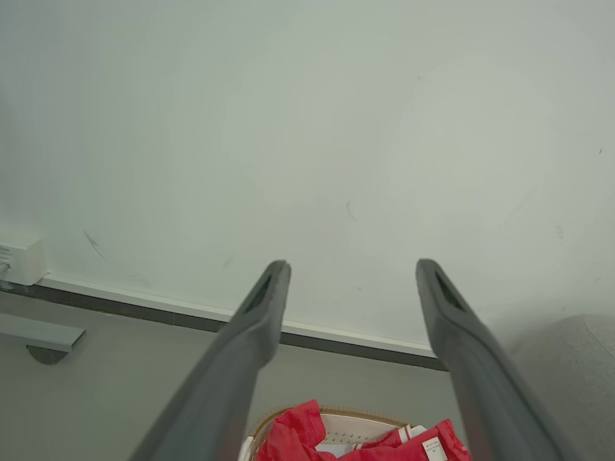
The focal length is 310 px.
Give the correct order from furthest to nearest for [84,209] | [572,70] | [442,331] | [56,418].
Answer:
[84,209] → [56,418] → [572,70] → [442,331]

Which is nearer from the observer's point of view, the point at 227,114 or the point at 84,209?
the point at 227,114

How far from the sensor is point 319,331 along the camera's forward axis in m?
0.711

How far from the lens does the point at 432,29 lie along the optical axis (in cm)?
44.6

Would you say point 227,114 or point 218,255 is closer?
point 227,114

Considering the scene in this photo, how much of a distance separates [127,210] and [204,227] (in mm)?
142

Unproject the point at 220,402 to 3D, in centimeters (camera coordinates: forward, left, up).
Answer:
(6.3, 1.7, -3.4)

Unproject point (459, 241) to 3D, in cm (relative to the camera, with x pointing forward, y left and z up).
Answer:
(59.4, -30.3, -2.0)

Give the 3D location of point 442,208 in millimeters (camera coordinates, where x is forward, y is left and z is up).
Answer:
(566, -256, 43)

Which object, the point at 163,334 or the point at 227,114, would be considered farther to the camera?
the point at 163,334

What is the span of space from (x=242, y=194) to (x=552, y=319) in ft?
2.488

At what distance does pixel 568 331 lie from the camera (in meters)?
0.502

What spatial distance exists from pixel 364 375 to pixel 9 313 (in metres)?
0.762

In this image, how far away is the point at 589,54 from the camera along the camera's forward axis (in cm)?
43.1

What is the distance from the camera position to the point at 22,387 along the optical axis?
556 mm

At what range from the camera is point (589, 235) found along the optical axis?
56.2 centimetres

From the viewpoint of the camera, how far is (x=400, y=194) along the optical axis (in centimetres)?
56.2

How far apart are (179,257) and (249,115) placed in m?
0.319

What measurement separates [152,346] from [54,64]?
0.528 meters

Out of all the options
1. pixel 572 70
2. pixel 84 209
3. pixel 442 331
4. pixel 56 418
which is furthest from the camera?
pixel 84 209

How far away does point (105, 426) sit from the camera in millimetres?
526

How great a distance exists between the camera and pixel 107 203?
616mm

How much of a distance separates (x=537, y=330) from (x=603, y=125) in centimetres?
48.0
